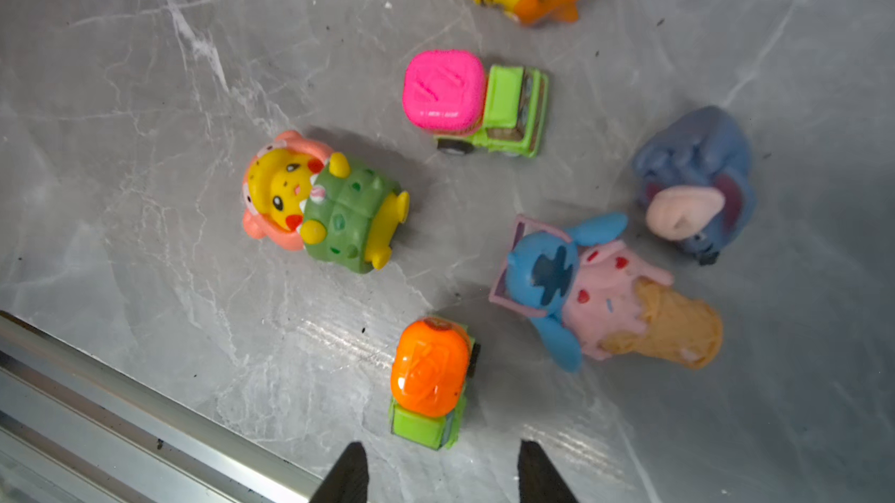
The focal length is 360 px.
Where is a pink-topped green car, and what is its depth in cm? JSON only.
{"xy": [474, 105], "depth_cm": 12.3}
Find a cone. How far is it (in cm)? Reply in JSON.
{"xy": [596, 290], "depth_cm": 11.3}
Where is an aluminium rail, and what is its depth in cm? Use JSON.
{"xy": [108, 388], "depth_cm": 18.9}
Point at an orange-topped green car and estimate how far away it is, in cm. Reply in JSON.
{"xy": [430, 383], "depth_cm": 12.3}
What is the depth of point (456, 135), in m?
0.135
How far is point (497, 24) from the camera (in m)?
0.153
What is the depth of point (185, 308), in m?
0.180
